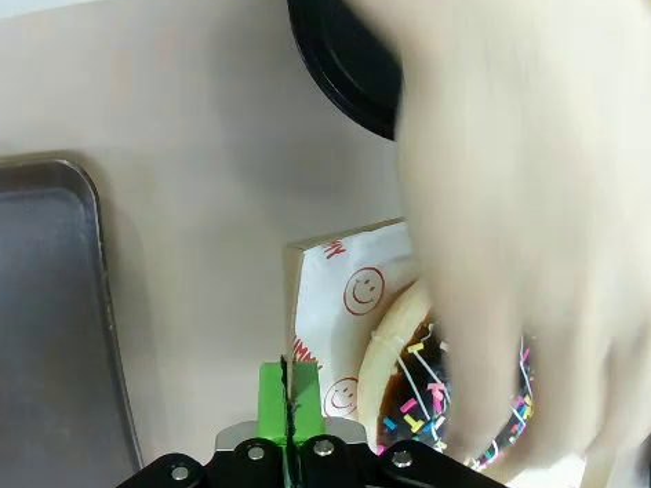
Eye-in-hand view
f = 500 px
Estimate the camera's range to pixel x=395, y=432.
Roughly 0.167 meters
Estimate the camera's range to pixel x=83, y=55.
Roughly 0.289 meters
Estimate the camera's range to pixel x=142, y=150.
Roughly 0.308 meters
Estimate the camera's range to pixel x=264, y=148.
Roughly 0.320 meters
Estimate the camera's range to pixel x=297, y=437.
Roughly 0.108 meters
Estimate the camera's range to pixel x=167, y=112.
Roughly 0.306 meters
